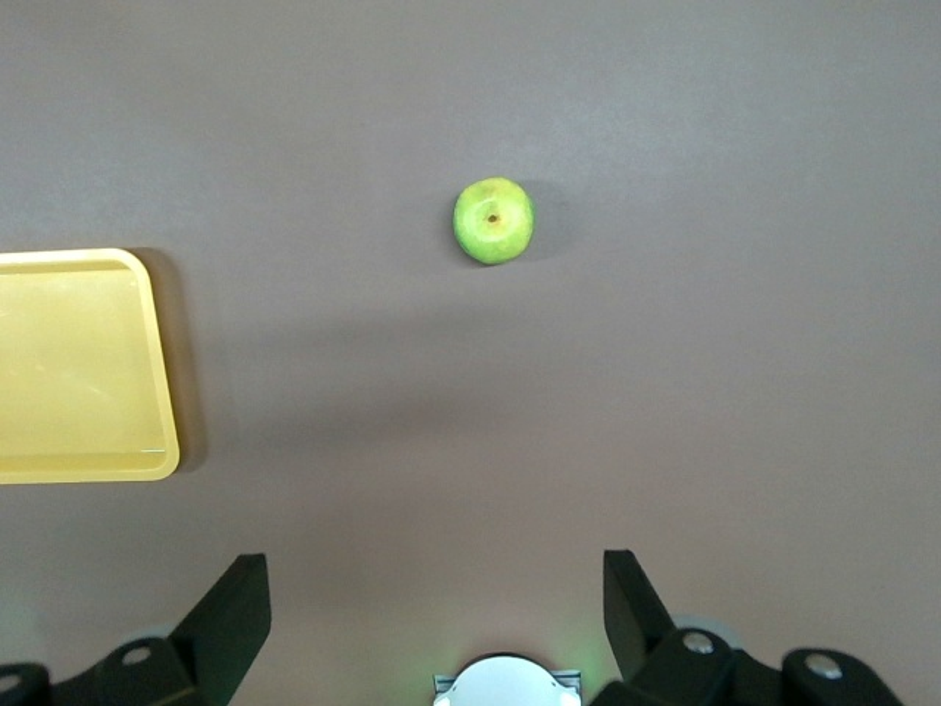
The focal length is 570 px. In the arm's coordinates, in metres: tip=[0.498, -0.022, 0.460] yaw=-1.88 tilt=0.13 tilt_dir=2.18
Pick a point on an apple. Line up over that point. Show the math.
Apple: at (494, 214)
Where the gripper would land: (493, 317)
Offset right in the picture ≈ 0.004 m
Offset up in the picture ≈ 0.107 m
Picture right, in the arm's axes = (cos(yaw), sin(yaw)) = (cos(-1.88), sin(-1.88)) = (-0.304, -0.953)
Picture up, in the arm's axes = (-sin(yaw), cos(yaw)) = (0.953, -0.304)
Move = offset right × picture right + offset up × picture up = 0.004 × (-0.304, -0.953) + 0.107 × (0.953, -0.304) = (0.101, -0.036) m
Goal = tip + move = (0.498, -0.022) + (0.101, -0.036) = (0.599, -0.058) m
Length of the move = √(0.101² + (-0.036)²) = 0.107 m
Lined up to begin with (within 0.02 m)? 0.107 ≥ 0.02, so no
